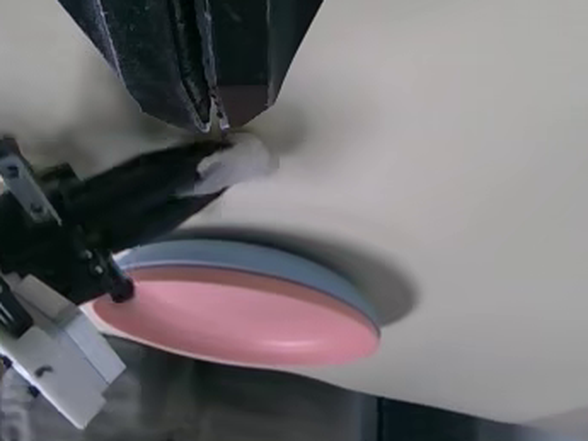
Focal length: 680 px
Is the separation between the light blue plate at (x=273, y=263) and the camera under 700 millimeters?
Yes.
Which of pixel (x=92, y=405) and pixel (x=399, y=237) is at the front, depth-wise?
Pixel (x=92, y=405).
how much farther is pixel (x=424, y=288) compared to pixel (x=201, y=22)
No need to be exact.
Around 368 millimeters.
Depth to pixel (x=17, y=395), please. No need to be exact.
Around 747 millimeters.
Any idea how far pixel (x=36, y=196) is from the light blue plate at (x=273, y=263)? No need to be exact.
Around 160 millimeters.
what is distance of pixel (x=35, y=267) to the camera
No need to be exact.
Around 276 millimeters.
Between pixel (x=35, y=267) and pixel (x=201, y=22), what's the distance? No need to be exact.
Around 232 millimeters.
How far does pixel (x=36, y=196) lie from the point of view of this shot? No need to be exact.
Around 263 millimeters.
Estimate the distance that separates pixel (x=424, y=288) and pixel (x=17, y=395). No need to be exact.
Around 521 millimeters.
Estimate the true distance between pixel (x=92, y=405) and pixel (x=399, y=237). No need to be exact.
Around 189 millimeters.
